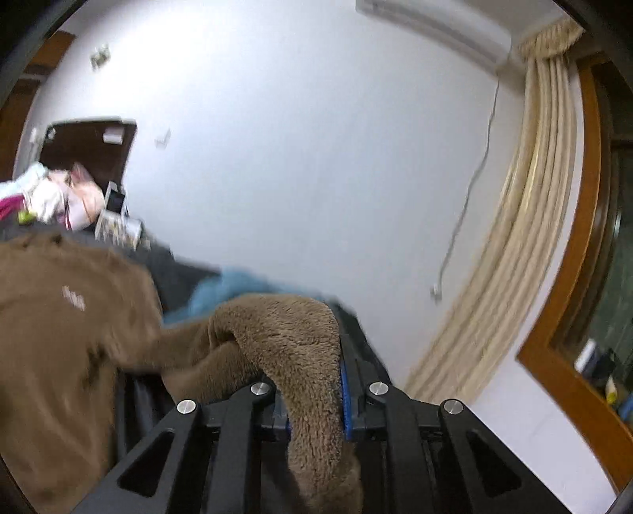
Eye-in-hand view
What's the camera depth reading for the point at <510, 331>?
=> 28.0 inches
Which is farther from the spot the photo was taken from, the point at <519, 350> or the point at <153, 213>?
=> The point at <153, 213>
What depth would a depth sensor at the camera report for the point at <116, 220>?
=> 29.9 inches
does the point at <254, 246> sit further than 67 inches away from the lens
=> No
I'd like the distance from the camera to the point at <210, 171>.
=> 38.3 inches
